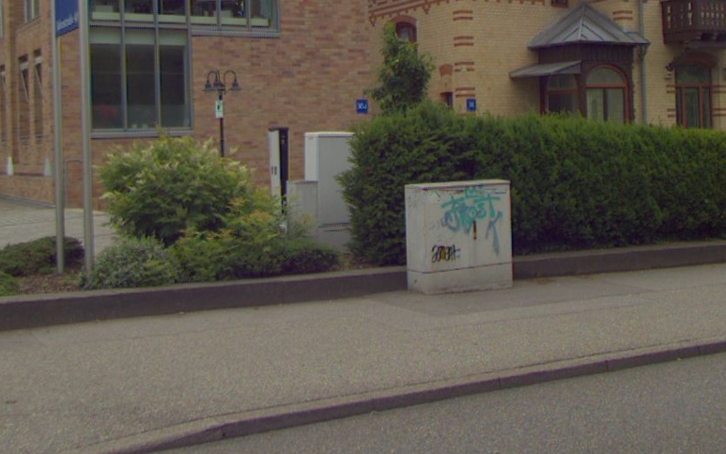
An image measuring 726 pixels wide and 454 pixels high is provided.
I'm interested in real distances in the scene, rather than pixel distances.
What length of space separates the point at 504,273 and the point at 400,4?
1633 cm

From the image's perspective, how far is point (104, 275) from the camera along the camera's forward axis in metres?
8.29

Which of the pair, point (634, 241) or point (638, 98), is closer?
point (634, 241)

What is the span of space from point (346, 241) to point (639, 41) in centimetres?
1617

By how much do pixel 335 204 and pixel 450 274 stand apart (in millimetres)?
2598

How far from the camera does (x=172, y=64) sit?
74.8 ft

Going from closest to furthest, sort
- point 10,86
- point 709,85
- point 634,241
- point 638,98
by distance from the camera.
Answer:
point 634,241, point 10,86, point 638,98, point 709,85

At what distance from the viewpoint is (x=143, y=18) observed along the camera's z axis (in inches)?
743

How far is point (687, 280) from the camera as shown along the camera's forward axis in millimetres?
10364

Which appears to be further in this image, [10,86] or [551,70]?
[551,70]

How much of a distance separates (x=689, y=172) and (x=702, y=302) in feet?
12.0

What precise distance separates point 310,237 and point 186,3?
10.3 m

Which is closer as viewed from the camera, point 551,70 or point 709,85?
point 551,70

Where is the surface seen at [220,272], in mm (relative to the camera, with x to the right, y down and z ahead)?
(-1367, 405, 8837)

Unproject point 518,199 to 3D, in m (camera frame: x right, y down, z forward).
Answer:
(1.79, -0.31, 10.76)

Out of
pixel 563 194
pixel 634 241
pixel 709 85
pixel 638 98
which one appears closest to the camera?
pixel 563 194

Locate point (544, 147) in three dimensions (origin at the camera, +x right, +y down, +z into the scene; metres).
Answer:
(2.12, -0.91, 10.88)

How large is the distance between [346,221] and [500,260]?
2.11 m

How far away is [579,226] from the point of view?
11371 millimetres

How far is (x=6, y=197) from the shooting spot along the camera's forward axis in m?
19.7

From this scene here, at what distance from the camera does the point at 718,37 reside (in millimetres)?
25045

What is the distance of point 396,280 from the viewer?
9531mm

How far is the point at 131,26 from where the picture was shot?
61.6ft
